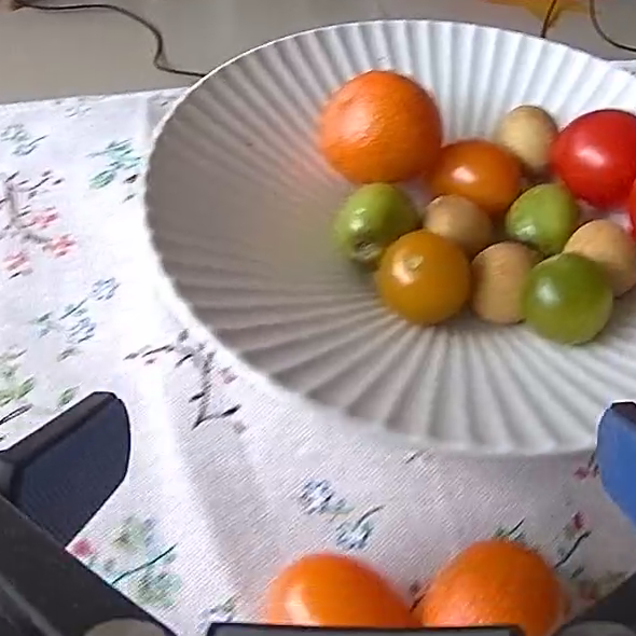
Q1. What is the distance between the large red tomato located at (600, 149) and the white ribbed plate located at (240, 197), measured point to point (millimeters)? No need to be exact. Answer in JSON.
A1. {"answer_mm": 122}

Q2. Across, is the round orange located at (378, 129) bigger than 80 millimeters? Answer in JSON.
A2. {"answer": false}

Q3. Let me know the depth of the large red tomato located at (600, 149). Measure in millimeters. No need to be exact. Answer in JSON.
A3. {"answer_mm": 264}

